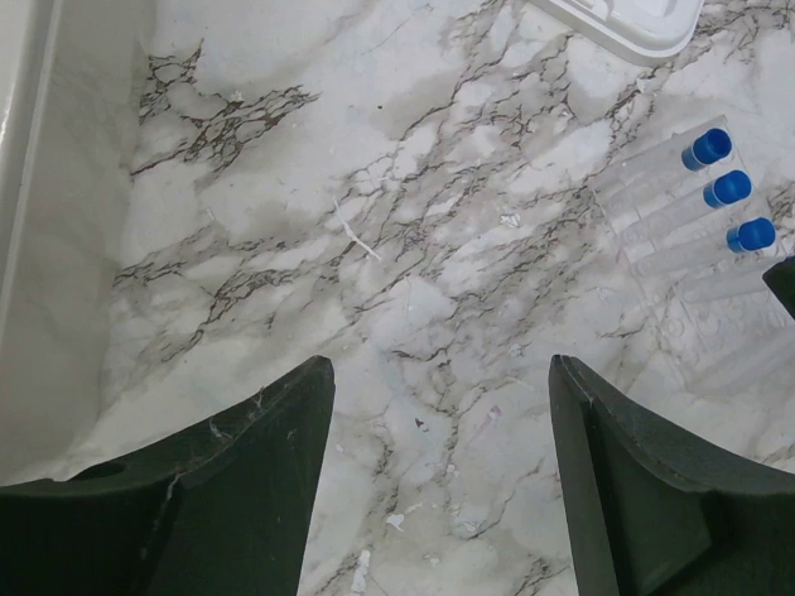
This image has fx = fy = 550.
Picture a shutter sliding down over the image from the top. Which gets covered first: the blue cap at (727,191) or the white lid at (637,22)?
The white lid
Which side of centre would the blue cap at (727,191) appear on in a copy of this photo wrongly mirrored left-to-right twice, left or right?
Right
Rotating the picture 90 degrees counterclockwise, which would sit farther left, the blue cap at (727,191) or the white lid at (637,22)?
The white lid
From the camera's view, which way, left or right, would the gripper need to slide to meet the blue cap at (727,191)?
Right
